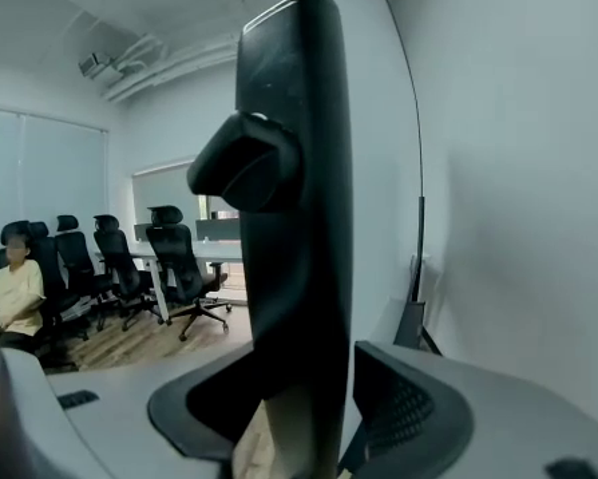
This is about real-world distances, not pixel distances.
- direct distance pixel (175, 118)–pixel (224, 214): 1.44 m.
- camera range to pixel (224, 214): 2.35 m.
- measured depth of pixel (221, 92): 2.01 m.
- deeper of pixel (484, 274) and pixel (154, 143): Pixel (154, 143).
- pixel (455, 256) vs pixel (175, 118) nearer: Pixel (455, 256).
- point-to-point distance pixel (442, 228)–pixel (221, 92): 2.65 m.
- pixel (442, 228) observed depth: 1.25 m.
